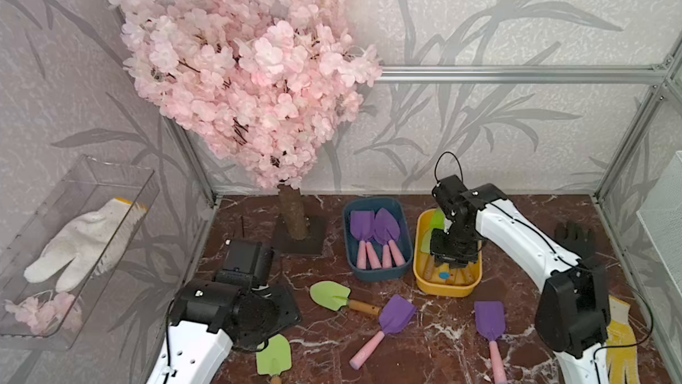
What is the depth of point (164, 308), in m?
1.040
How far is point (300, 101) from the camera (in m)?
0.730
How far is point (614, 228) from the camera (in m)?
1.206
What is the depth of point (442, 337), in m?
0.945
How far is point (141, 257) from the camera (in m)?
0.949
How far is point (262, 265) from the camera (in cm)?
59.1
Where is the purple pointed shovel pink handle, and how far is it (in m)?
(386, 226), 1.135 m
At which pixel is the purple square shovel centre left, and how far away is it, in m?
(375, 262), 1.041 m
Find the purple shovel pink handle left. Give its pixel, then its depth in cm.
(361, 223), 113.2 cm
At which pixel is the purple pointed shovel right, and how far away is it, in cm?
(383, 223), 113.5 cm
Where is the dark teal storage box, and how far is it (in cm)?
(398, 207), 111.6 cm
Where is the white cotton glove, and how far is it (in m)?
(93, 239), 0.711 m
